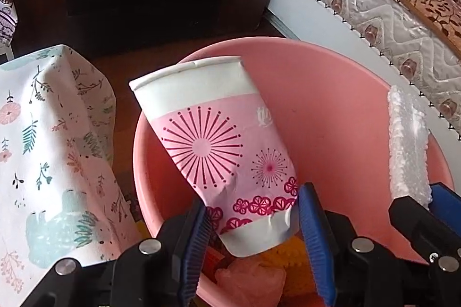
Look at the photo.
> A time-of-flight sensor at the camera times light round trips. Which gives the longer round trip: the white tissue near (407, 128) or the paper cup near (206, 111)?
The white tissue.
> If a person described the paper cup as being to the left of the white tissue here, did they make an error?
No.
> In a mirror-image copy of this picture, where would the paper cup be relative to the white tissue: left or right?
Right.
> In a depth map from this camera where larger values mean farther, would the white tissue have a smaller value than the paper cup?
No.
